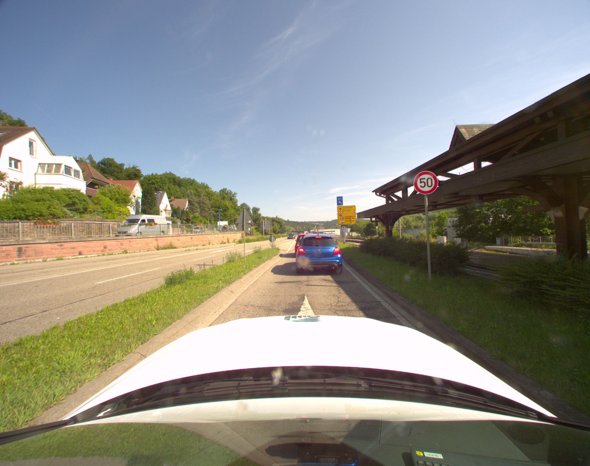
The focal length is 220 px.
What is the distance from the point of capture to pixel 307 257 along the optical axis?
8.04 m

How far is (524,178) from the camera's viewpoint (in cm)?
525

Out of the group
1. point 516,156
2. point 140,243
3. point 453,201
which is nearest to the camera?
point 516,156

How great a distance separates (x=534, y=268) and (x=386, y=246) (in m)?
7.19

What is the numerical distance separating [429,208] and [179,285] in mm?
12274

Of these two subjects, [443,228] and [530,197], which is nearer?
[530,197]

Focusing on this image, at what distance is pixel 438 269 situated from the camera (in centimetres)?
681

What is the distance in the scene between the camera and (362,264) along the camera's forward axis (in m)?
9.00

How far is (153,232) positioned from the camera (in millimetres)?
20168

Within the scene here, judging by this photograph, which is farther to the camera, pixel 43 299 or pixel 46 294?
pixel 46 294

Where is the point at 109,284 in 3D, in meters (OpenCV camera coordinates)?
(-5.98, 1.66, 6.97)

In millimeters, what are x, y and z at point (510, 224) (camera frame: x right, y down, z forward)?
(22923, -801, 23946)

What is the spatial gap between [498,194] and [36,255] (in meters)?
22.2

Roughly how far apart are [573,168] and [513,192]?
2.12 meters

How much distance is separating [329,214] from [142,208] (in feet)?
173

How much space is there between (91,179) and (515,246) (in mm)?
60391

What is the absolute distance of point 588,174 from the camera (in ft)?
17.5

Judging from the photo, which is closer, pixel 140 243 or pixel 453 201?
pixel 453 201

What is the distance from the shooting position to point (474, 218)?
105 ft

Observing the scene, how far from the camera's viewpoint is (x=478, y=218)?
3284 cm

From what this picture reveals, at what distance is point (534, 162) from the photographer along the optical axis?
438 centimetres

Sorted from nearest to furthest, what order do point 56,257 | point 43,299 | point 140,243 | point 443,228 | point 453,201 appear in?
point 43,299 → point 453,201 → point 56,257 → point 140,243 → point 443,228

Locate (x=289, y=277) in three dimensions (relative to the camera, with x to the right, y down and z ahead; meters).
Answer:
(-0.33, 1.60, 7.87)
